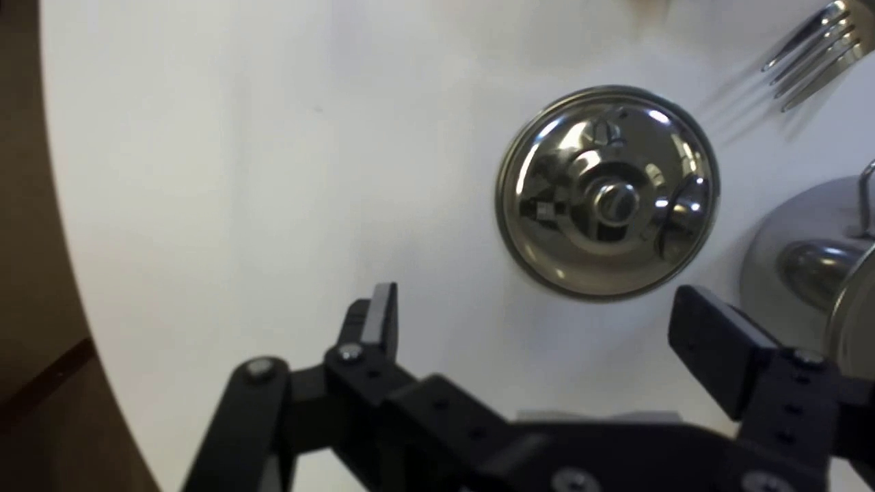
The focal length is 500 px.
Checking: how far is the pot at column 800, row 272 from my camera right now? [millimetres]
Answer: 188
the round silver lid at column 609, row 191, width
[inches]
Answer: 3.7
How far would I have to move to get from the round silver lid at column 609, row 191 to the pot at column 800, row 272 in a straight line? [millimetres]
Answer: 75
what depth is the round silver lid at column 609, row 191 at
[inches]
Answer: 8.4
